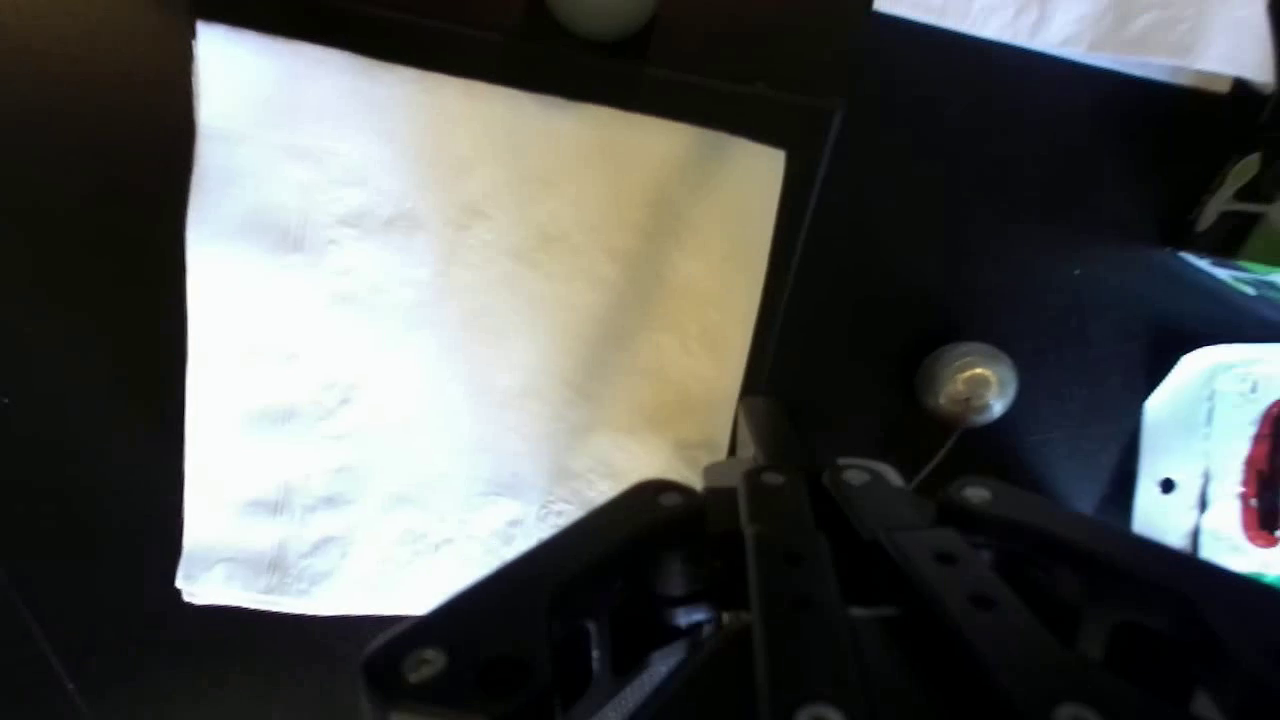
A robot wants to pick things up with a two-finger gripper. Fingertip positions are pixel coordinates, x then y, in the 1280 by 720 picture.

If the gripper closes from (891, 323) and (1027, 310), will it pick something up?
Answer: No

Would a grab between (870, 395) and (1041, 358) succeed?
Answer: Yes

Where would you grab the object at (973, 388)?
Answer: [[913, 431], [998, 321]]

